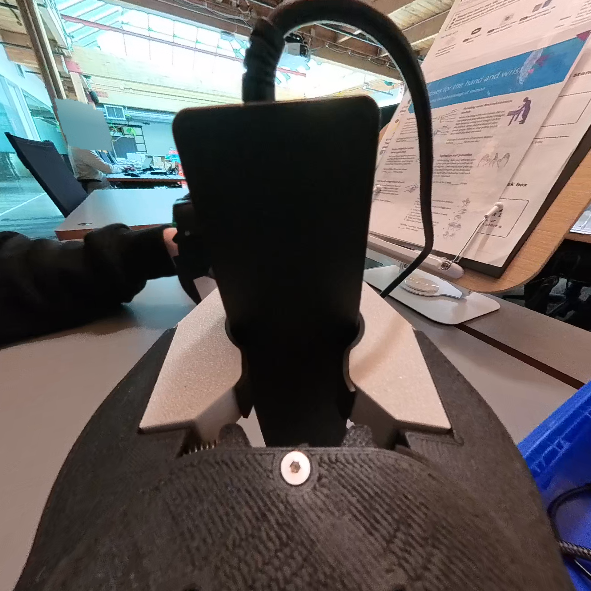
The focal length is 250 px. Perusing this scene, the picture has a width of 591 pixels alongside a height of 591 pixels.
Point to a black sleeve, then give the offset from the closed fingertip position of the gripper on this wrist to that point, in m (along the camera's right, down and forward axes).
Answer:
(80,265), offset (-0.277, -0.024, 0.166)

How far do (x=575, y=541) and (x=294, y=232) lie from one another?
270 millimetres

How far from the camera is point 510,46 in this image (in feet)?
1.094

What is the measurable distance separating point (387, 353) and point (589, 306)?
6.891 feet

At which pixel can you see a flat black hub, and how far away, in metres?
[278,204], 0.063 metres

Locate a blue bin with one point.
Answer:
(563, 464)

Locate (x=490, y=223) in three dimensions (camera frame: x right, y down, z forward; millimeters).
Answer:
(237, -88, 302)

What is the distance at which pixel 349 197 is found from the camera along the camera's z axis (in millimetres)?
63

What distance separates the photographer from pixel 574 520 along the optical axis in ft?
0.557

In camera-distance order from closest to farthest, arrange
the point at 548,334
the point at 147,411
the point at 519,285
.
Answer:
the point at 147,411, the point at 519,285, the point at 548,334

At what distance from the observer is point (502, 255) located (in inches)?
11.16

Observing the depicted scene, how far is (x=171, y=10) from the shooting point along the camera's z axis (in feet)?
12.704

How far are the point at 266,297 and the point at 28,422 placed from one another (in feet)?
0.941

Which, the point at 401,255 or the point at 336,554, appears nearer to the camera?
the point at 336,554

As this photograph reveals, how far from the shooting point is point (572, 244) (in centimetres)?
117.4

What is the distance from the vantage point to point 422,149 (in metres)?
0.096

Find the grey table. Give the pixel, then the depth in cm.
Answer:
(80, 383), 25.7 cm

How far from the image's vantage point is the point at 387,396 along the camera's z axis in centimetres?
6.8

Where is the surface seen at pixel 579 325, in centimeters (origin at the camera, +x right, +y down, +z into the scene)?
(168.0, 17.6, 146.7)

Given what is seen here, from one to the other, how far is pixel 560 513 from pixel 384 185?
43.5cm
